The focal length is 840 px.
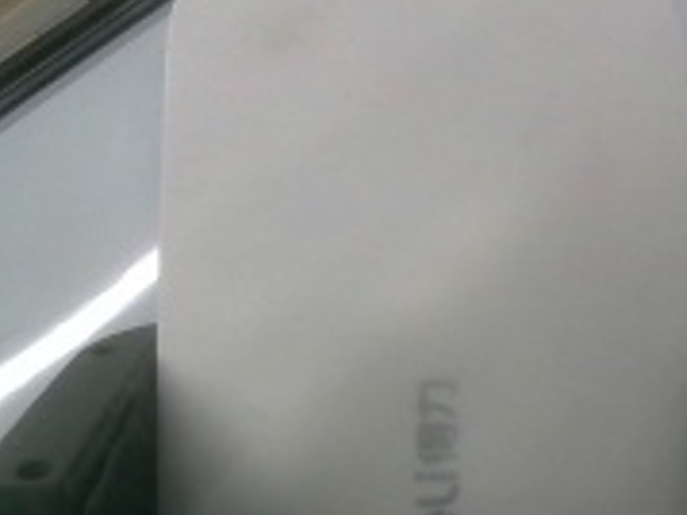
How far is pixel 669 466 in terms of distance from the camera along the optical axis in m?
0.092

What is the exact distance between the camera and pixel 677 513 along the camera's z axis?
9.0cm

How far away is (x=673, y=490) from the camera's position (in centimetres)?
9.1

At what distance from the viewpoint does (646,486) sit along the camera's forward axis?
91 millimetres

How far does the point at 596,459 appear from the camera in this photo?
0.300 feet

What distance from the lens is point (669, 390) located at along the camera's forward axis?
0.093 m
